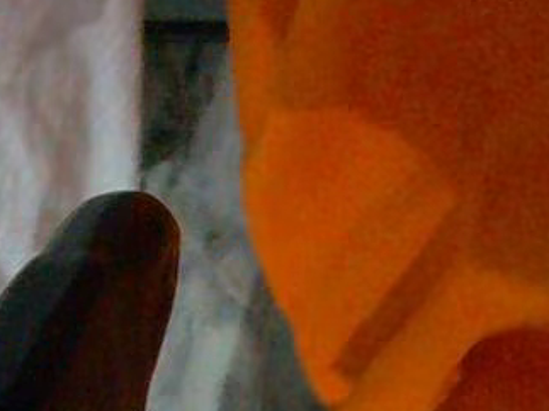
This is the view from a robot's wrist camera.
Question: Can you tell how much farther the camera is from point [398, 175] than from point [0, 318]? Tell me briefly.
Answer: Point [398, 175] is 3.4 inches farther back.

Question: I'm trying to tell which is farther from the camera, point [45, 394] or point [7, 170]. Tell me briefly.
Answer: Point [7, 170], by depth.

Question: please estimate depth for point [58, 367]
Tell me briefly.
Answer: Looks like 2.6 inches.

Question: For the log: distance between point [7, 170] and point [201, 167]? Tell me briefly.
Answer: Roughly 17.6 inches in a straight line.

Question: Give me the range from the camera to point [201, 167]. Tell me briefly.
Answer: Point [201, 167] sits about 29.2 inches away.

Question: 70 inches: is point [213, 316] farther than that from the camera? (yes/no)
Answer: no

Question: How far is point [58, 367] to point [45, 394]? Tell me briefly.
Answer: About 0.1 inches.

